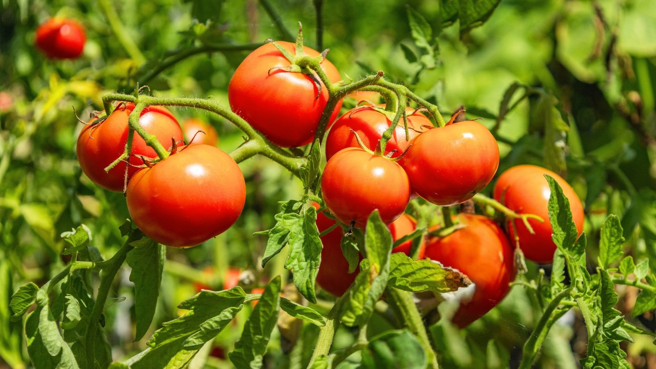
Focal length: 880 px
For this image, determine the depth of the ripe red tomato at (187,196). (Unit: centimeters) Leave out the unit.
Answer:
51.5
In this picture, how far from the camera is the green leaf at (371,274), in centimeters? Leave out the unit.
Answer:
48.1
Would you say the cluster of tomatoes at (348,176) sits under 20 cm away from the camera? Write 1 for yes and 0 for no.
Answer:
0
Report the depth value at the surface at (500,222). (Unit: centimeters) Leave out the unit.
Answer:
69.1
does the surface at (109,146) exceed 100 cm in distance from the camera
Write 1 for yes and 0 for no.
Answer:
0
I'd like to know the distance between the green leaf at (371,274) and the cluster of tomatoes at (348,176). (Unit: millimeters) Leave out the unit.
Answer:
64
